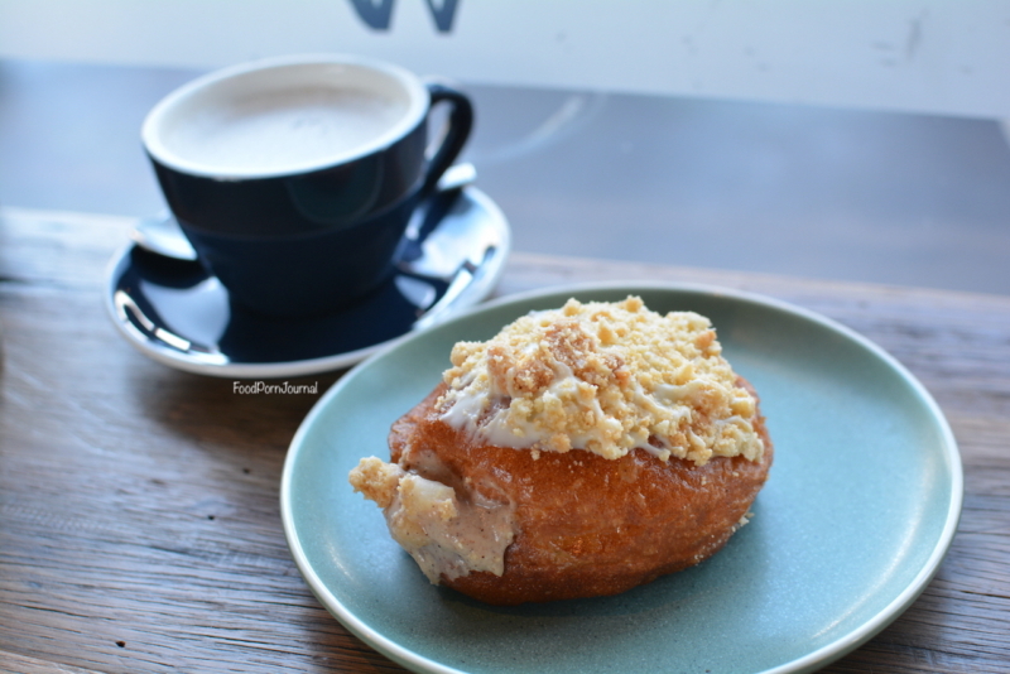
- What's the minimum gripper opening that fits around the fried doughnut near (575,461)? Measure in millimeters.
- 78 mm
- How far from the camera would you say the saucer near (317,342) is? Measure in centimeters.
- 44.9 cm
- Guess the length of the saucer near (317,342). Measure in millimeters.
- 139 mm
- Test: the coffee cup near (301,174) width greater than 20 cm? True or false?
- False
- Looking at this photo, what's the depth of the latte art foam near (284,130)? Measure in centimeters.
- 46.8 cm
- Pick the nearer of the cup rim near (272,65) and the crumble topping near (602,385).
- The crumble topping
